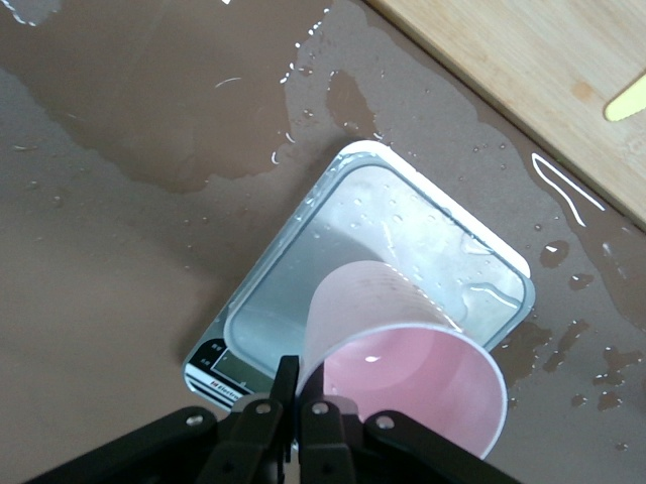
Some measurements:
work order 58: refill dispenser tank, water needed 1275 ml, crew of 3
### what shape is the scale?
it's a rectangle with rounded corners.

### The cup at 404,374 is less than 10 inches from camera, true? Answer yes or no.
Yes

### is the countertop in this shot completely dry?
no, it's wet with puddles and drops

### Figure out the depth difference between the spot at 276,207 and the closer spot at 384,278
2.7 inches

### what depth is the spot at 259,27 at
8.5 inches

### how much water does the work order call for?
1275 ml

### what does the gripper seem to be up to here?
handling a cup over a kitchen scale

